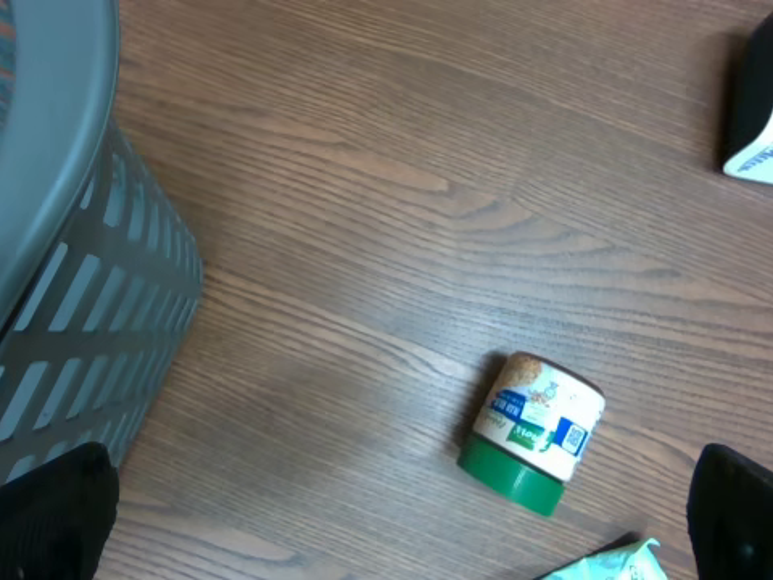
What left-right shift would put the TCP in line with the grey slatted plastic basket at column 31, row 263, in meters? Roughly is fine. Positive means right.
-0.07
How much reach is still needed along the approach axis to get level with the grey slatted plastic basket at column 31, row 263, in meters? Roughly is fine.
0.02
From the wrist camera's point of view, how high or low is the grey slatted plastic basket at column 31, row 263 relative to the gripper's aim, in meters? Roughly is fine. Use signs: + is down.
-0.03
